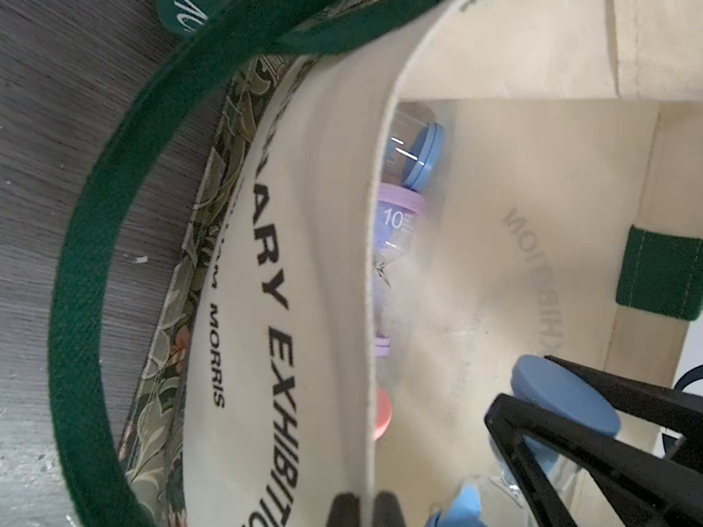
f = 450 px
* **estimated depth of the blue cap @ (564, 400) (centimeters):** 17
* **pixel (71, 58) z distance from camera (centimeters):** 21
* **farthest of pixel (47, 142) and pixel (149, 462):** pixel (149, 462)
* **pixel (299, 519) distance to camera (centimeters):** 10
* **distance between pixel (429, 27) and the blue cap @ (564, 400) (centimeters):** 14
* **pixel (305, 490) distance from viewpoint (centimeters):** 10
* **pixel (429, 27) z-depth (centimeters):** 9
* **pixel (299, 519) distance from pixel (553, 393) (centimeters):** 12
